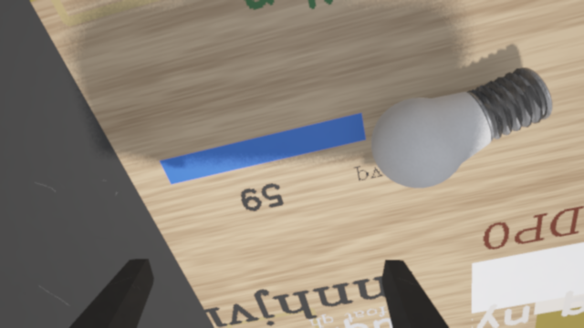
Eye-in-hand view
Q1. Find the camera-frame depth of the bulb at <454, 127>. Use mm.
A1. 146 millimeters

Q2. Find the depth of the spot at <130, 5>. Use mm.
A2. 153 millimeters

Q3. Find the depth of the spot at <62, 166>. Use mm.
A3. 192 millimeters

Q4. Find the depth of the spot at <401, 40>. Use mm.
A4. 163 millimeters

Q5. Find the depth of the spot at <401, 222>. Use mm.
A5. 216 millimeters

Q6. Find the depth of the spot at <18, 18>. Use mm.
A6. 155 millimeters

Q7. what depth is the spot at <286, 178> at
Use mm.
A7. 198 millimeters

